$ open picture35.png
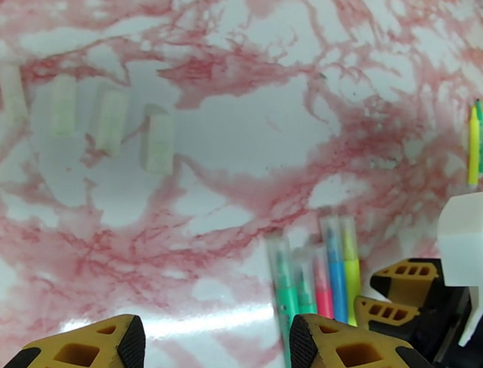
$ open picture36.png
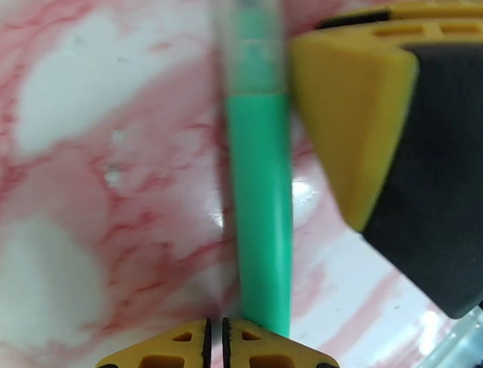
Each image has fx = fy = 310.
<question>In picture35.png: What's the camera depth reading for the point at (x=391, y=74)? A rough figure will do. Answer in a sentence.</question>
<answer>Looking through the camera, the point at (x=391, y=74) is about 27 centimetres away.</answer>
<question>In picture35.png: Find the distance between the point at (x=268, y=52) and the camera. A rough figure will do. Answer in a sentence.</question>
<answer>The depth of the point at (x=268, y=52) is 22 centimetres.</answer>
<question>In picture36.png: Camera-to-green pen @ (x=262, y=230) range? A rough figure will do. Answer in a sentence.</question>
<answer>The green pen @ (x=262, y=230) lies at roughly 8 centimetres from the camera.</answer>
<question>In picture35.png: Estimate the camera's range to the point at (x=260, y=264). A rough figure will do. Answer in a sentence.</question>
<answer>The point at (x=260, y=264) lies at roughly 21 centimetres from the camera.</answer>
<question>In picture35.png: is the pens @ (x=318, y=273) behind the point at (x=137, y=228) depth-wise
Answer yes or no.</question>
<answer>yes</answer>
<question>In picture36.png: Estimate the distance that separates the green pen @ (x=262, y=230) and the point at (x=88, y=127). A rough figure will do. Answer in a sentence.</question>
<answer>Measured in 3D, the distance from the green pen @ (x=262, y=230) to the point at (x=88, y=127) is 5 centimetres.</answer>
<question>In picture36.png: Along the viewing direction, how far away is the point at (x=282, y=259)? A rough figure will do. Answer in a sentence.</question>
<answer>The point at (x=282, y=259) is at a depth of 8 centimetres.</answer>
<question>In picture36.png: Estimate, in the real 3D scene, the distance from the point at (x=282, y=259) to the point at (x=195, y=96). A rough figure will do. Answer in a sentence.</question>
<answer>A string stretched from the point at (x=282, y=259) to the point at (x=195, y=96) would measure 5 centimetres.</answer>
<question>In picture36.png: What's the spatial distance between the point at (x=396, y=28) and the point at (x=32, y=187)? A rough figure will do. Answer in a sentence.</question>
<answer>As the crow flies, the point at (x=396, y=28) to the point at (x=32, y=187) is 9 centimetres.</answer>
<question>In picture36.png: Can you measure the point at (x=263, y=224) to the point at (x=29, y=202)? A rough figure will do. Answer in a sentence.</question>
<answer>distance from the point at (x=263, y=224) to the point at (x=29, y=202) is roughly 6 centimetres</answer>
